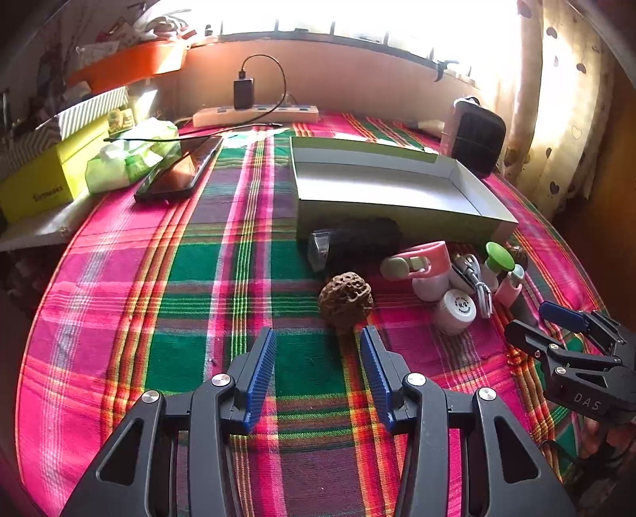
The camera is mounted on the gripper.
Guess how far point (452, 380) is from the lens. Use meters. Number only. 0.124
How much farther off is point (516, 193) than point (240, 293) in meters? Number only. 0.225
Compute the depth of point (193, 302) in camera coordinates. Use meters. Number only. 0.142
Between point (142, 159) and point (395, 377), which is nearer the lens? point (395, 377)
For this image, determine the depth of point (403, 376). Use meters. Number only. 0.078
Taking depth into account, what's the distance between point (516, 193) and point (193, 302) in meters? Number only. 0.588
